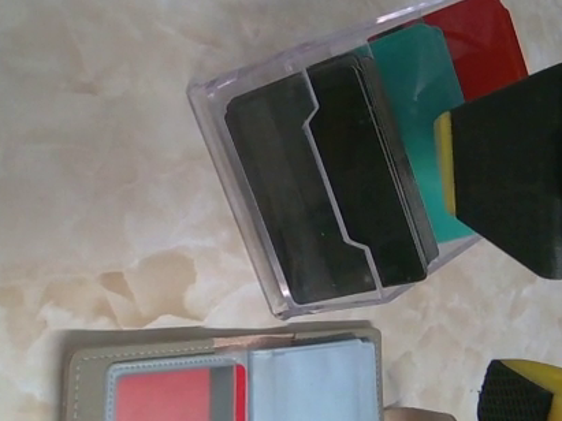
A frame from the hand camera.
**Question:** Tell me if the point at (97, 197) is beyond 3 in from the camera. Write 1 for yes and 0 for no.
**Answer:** 1

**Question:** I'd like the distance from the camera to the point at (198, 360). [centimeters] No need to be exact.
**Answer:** I'd say 20 cm.

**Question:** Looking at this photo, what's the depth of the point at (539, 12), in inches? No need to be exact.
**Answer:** The camera is 18 in from the point at (539, 12).

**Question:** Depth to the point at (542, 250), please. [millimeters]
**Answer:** Depth: 159 mm.

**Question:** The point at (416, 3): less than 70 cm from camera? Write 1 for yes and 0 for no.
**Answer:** 1

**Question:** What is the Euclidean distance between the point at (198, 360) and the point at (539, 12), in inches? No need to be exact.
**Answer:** 16 in

